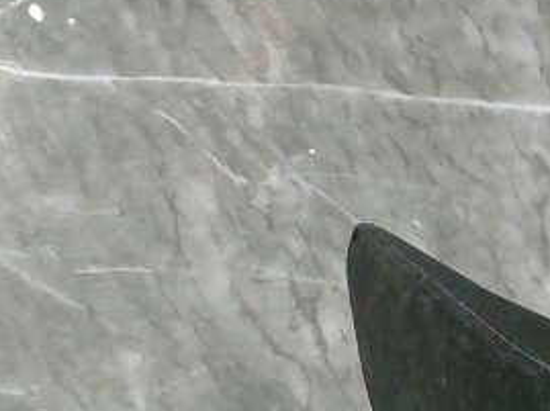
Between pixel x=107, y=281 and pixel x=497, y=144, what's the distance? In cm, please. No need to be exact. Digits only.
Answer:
16
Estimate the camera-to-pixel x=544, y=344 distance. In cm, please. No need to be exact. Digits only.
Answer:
9
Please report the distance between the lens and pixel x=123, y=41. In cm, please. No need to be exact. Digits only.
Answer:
31
